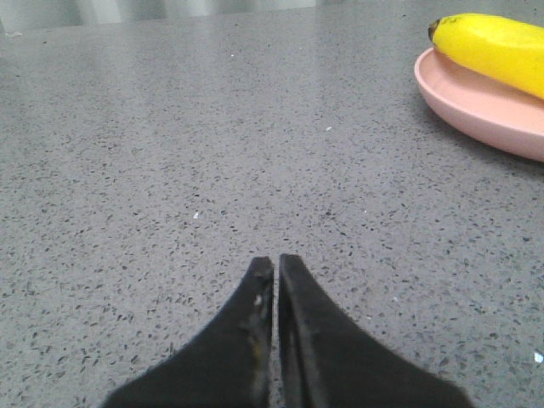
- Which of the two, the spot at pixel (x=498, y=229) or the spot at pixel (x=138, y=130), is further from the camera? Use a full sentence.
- From the camera's viewpoint, the farther of the spot at pixel (x=498, y=229) and the spot at pixel (x=138, y=130) is the spot at pixel (x=138, y=130).
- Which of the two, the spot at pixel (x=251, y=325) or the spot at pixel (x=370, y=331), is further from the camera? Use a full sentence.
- From the camera's viewpoint, the farther of the spot at pixel (x=251, y=325) and the spot at pixel (x=370, y=331) is the spot at pixel (x=370, y=331).
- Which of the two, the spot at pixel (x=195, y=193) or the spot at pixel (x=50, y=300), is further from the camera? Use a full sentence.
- From the camera's viewpoint, the farther of the spot at pixel (x=195, y=193) and the spot at pixel (x=50, y=300) is the spot at pixel (x=195, y=193).
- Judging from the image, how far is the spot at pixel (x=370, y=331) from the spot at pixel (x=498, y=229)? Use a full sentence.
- Measured in 3D, the distance from the spot at pixel (x=370, y=331) to the spot at pixel (x=498, y=229) is 8.6 centimetres.
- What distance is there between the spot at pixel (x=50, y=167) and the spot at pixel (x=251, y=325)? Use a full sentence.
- The real-world distance between the spot at pixel (x=50, y=167) and the spot at pixel (x=251, y=325) is approximately 24.3 centimetres.
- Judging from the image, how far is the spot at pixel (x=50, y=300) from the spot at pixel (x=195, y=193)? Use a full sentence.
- In the real scene, the spot at pixel (x=50, y=300) and the spot at pixel (x=195, y=193) are separated by 8.8 centimetres, point to point.
